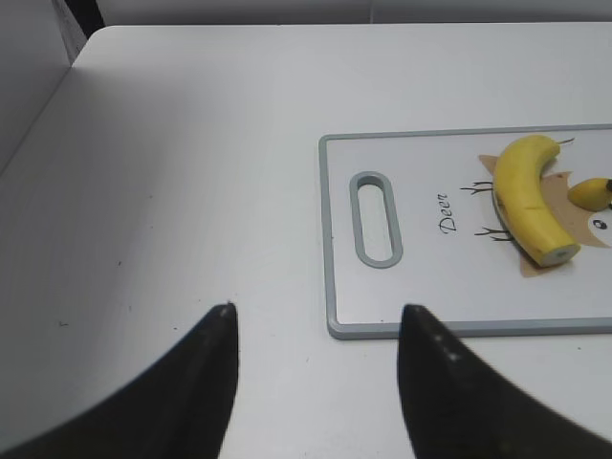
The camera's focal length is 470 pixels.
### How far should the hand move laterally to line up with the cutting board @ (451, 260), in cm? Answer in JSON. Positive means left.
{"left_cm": -11.5}

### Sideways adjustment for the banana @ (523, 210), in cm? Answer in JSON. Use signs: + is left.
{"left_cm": -17.1}

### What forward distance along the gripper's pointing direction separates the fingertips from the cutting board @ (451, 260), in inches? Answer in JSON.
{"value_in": 9.9}

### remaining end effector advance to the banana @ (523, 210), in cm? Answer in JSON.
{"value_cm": 26.3}

